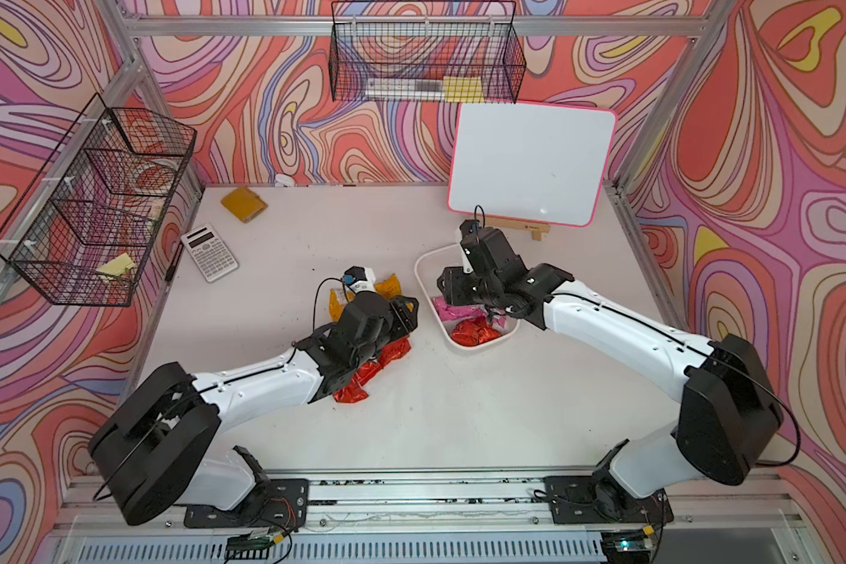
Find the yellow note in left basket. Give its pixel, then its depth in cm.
(121, 265), 72.5 cm
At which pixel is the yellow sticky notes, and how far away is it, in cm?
(459, 88), 83.6 cm
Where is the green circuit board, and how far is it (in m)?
(253, 545), 0.715 m
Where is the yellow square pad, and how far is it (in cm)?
(246, 204), 118.0 cm
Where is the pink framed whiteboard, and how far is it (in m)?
(531, 163), 1.027 m
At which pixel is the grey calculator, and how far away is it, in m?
(208, 251), 1.069 m
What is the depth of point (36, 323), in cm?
71.0
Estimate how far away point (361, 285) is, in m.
0.785
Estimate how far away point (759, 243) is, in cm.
79.9
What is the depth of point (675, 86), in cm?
100.5
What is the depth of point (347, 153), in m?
1.188
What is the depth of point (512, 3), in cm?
88.7
